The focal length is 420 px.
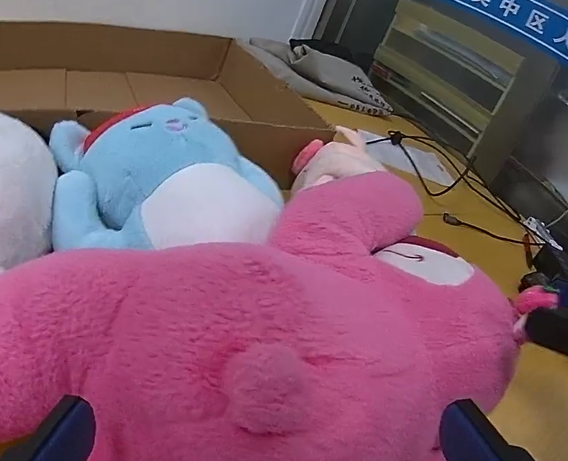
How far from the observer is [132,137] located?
9.97 inches

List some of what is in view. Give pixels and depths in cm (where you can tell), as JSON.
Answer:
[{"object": "pink plush", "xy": [196, 336]}, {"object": "blue plush", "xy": [161, 175], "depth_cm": 24.0}, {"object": "cardboard box", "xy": [101, 61], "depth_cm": 57.6}]

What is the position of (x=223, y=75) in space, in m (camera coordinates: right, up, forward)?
(-0.098, 0.264, 0.665)

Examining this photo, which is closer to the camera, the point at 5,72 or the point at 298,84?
the point at 5,72

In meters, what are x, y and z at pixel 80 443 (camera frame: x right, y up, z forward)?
(-0.057, -0.059, 0.095)

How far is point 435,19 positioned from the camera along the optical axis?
929mm

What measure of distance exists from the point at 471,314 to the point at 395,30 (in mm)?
1075

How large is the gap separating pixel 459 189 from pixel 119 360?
0.745 metres

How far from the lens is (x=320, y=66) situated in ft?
2.989

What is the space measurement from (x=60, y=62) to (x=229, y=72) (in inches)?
10.77

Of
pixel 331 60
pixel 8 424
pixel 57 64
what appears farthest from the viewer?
pixel 331 60

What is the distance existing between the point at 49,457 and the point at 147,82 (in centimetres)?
61.7

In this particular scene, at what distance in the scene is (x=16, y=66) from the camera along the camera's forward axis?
511 millimetres

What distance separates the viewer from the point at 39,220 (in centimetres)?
21.3

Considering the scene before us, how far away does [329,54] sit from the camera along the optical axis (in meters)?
0.993

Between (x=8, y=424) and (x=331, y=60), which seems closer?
(x=8, y=424)

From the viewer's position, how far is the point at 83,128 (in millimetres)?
295

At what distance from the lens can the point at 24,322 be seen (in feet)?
0.403
